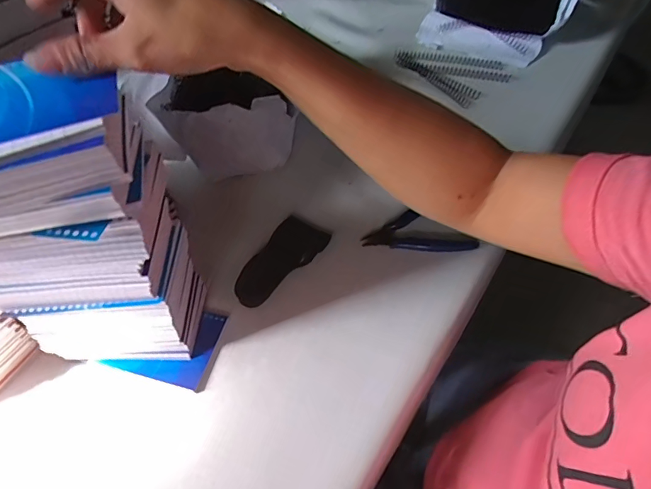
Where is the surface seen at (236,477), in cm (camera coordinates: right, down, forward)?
(-7.6, 19.9, 37.4)

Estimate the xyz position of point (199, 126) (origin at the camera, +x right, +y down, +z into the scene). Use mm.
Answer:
(-147, -136, 519)

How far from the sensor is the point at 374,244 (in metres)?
0.497

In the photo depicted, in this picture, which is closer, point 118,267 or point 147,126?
point 118,267

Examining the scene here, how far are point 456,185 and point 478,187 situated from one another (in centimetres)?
1.6

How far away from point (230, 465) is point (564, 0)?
0.700 m

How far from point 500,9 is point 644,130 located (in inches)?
38.69

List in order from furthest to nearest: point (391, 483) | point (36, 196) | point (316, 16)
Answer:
point (316, 16), point (391, 483), point (36, 196)

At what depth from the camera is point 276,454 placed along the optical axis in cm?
38.4

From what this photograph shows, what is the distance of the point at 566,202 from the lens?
10.75 inches

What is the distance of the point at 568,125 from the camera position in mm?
671

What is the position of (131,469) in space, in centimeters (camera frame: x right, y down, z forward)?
(-16.9, 19.6, 38.1)

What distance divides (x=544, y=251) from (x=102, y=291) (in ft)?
1.070

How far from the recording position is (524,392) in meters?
0.466

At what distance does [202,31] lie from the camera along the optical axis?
238 millimetres

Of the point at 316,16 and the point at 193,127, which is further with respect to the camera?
the point at 316,16

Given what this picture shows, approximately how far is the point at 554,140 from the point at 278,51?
0.580 m

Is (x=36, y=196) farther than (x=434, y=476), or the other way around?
(x=434, y=476)

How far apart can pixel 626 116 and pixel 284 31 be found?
160.7cm

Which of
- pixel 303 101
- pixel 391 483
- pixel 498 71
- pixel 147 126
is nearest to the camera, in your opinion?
pixel 303 101

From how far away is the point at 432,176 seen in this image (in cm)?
30.8

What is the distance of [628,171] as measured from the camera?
0.825 ft

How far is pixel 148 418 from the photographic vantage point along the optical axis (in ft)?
1.333
